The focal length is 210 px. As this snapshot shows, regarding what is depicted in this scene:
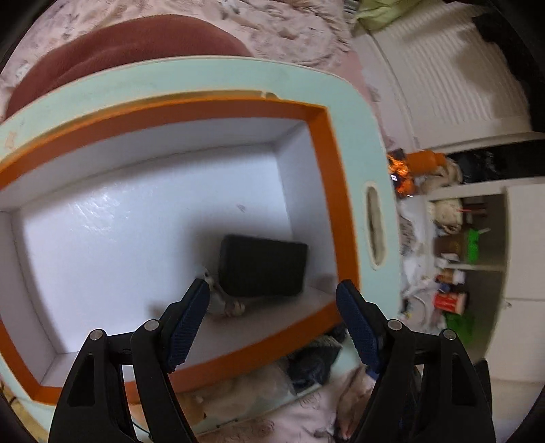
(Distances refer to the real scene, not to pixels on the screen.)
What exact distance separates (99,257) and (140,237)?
3.6 centimetres

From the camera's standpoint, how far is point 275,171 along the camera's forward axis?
0.168 meters

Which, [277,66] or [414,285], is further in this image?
[414,285]

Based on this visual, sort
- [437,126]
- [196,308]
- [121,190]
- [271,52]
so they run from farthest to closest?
[437,126]
[271,52]
[121,190]
[196,308]

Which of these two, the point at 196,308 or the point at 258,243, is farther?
the point at 258,243

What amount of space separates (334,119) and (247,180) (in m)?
0.127

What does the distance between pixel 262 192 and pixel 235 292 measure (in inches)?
3.12

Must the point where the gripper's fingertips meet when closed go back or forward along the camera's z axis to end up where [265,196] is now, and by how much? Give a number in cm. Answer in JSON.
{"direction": "forward", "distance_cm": 3.5}

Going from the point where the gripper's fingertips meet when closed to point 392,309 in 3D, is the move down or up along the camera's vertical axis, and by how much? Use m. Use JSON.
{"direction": "down", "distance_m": 0.088}

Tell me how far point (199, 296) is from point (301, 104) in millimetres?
118

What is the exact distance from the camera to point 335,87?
0.202 meters

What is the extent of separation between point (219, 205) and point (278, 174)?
0.183 ft

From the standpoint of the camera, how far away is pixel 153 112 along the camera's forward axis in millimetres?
75

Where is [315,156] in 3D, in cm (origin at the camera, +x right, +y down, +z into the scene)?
(2.8, -4.7, 12.8)

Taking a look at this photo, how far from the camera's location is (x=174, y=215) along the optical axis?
13.5 cm

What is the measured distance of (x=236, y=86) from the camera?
0.150 metres

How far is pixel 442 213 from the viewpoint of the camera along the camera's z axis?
0.518m

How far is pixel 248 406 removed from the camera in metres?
0.134

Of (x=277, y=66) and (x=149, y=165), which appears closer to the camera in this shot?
(x=149, y=165)

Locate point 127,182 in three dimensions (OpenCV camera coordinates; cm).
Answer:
(-9.9, -3.2, 11.7)

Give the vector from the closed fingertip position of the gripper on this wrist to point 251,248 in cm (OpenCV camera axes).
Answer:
(-1.3, -2.2, 0.8)

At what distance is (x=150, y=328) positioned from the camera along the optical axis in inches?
2.68

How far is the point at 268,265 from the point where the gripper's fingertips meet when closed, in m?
0.016

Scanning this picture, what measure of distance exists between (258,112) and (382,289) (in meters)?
0.257

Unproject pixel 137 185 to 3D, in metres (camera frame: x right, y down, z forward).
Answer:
(-0.092, -0.030, 0.121)

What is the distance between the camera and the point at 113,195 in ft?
0.370

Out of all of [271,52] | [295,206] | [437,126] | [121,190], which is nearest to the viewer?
[121,190]
